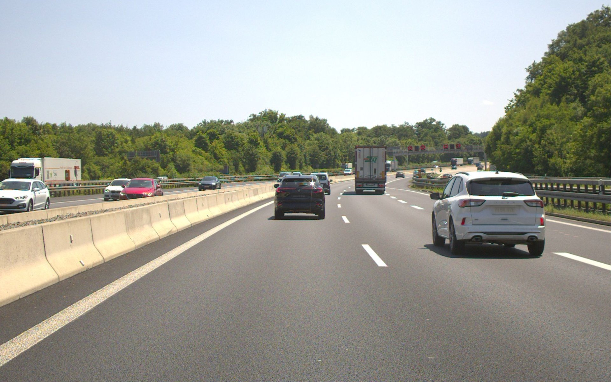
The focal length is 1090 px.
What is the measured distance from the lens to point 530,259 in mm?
20435

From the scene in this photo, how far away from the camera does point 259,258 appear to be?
20073mm

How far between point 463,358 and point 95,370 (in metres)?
3.00

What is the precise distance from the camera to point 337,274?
55.8 ft

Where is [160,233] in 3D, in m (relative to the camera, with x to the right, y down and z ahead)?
(-3.27, 1.05, 24.96)

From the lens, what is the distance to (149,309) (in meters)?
12.2

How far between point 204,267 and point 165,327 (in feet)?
23.3

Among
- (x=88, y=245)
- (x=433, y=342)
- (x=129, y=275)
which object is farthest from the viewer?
(x=88, y=245)

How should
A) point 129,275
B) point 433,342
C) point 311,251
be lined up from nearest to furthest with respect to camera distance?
1. point 433,342
2. point 129,275
3. point 311,251

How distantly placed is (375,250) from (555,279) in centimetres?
660

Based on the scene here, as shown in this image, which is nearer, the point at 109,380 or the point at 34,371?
the point at 109,380

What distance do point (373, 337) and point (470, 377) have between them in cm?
218

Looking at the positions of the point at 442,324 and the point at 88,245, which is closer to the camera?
the point at 442,324

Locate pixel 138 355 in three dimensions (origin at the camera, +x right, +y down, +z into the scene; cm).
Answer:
(-140, 141, 926)

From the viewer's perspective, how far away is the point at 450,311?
1233 cm

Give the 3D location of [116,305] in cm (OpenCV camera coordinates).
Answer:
(-218, 136, 1267)

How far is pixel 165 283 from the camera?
1535 centimetres

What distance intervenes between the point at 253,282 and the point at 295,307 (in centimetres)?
293

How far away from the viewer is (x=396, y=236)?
27.7m

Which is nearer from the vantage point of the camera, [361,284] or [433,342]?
[433,342]

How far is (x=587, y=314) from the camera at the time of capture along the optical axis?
1237 centimetres

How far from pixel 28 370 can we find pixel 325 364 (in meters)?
2.40

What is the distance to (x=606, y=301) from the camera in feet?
44.8
